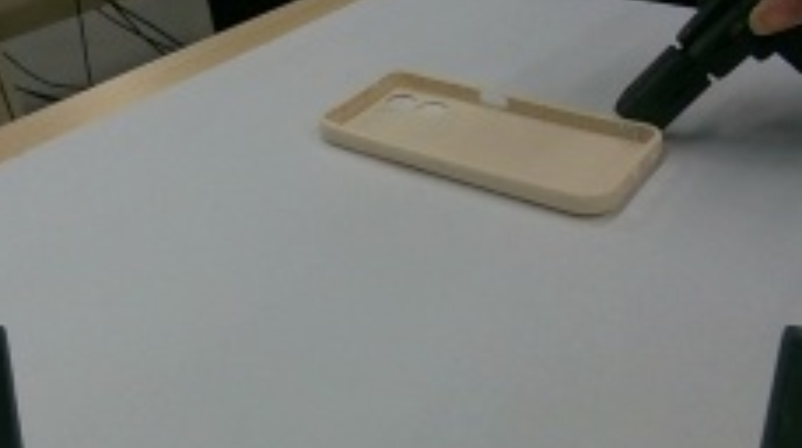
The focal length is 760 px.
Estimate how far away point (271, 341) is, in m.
0.300
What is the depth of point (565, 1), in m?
0.555
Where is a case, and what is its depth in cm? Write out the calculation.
Pixel: (488, 141)
Edge pixels: (333, 109), (645, 177)
Span in pixels = sqrt((645 - 333)^2 + (177 - 109)^2) = 319 px
True span: about 17.4 cm
Distance from the camera = focal length * true span / span in pixels = 760 * 17.4 / 319 = 41.5 cm
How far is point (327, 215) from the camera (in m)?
0.368
